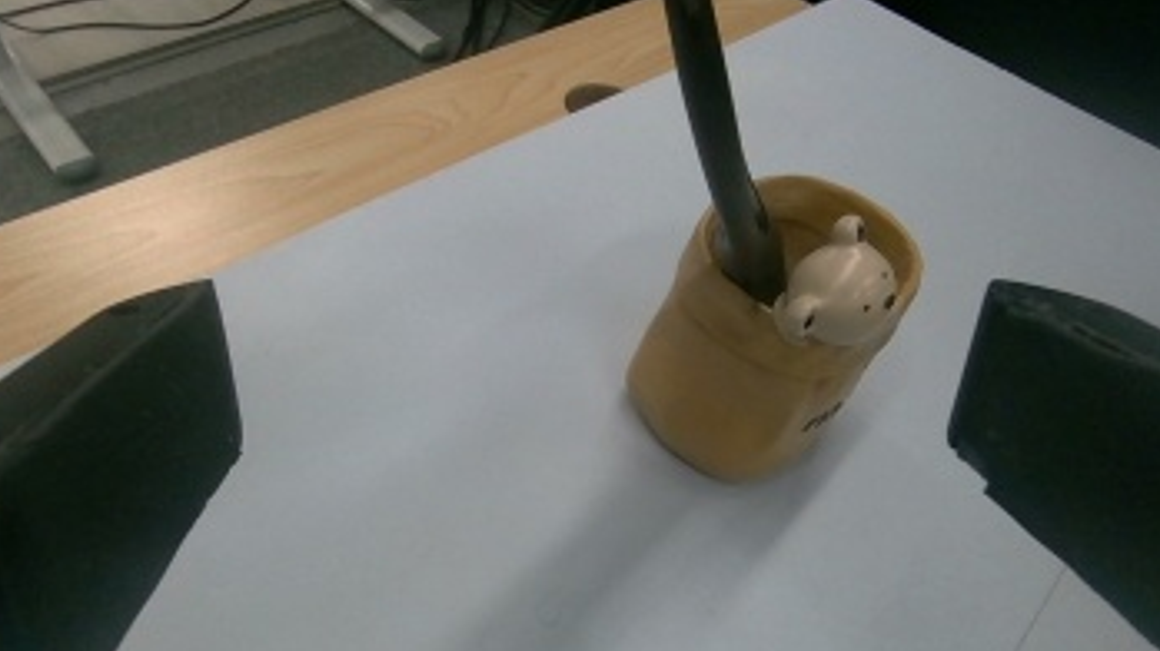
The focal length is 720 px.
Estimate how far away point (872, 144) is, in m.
0.409
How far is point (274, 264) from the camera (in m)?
0.298
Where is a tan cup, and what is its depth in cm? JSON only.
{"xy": [736, 393], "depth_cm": 22.7}
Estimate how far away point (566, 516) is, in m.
0.244
